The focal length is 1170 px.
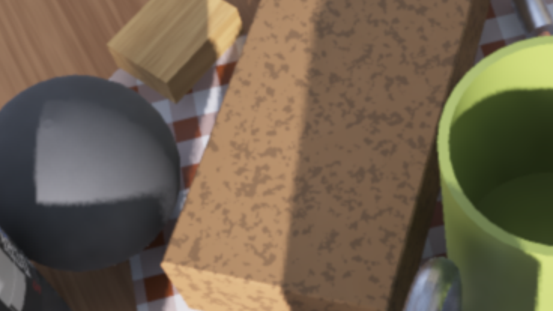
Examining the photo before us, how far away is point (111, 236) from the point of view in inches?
15.26

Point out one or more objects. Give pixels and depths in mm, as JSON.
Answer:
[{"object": "ball", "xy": [78, 172], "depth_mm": 377}, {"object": "block", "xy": [176, 38], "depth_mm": 454}, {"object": "box", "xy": [338, 108], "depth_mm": 398}]

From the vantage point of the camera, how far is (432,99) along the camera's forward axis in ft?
1.29

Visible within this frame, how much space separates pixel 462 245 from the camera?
1.134ft

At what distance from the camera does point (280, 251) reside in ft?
1.23

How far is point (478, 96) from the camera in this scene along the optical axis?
0.35m

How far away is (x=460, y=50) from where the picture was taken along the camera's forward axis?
40.5cm

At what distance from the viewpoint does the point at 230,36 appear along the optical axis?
0.46m
